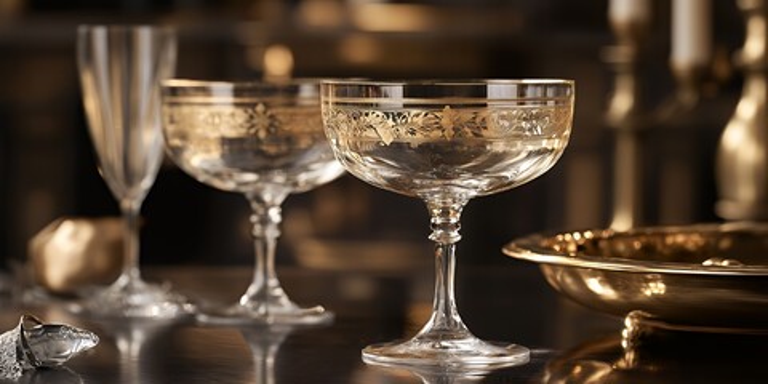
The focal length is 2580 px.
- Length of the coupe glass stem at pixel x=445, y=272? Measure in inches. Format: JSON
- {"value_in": 2.2}
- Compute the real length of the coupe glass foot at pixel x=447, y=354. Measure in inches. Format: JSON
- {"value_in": 2.6}
